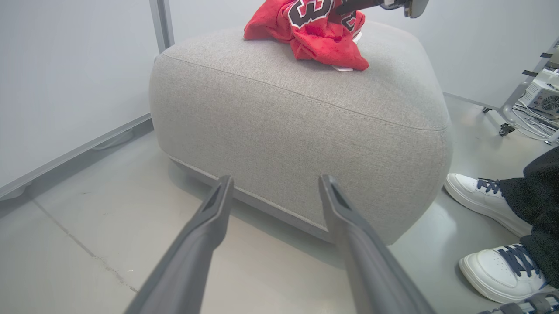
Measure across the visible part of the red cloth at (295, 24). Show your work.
Physical size ≈ 17.7 cm
Opposite edges: (252, 17), (353, 35)
Apparent size = √((353 − 252)² + (35 − 17)²) = 103 px
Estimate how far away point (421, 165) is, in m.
0.268
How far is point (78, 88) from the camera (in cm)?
49.3
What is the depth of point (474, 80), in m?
1.102
